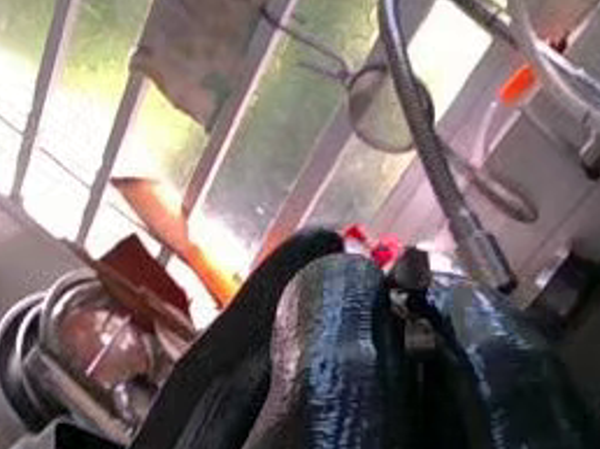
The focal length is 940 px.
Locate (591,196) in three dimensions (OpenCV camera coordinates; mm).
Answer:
(232, -22, 730)

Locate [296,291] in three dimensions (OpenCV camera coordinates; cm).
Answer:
(0.0, 0.7, 9.1)

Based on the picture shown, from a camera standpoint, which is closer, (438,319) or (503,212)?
(438,319)

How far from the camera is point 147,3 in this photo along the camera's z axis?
3.064ft

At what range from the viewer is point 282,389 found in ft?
0.243

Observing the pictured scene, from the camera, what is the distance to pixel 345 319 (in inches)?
3.19

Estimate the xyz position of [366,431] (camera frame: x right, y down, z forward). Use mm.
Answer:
(5, 15, 65)

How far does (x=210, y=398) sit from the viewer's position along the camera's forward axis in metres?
0.196

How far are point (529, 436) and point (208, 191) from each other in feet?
3.012

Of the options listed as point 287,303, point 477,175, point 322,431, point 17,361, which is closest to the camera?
point 322,431

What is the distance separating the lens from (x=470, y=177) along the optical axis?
779 millimetres

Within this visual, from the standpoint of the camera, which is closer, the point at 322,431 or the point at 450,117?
the point at 322,431

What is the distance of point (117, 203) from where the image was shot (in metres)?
1.055

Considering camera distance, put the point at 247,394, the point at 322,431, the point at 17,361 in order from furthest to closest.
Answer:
the point at 17,361, the point at 247,394, the point at 322,431

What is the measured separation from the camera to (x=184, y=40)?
882 mm

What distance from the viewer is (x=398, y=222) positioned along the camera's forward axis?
0.827 metres

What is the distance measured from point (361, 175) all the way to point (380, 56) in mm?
124

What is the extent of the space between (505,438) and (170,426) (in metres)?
0.142

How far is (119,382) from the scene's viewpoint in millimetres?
866

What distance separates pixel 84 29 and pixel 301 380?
0.975 metres

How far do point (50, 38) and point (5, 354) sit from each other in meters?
0.345

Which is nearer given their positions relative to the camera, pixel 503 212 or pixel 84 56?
pixel 503 212

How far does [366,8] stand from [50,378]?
0.434 m
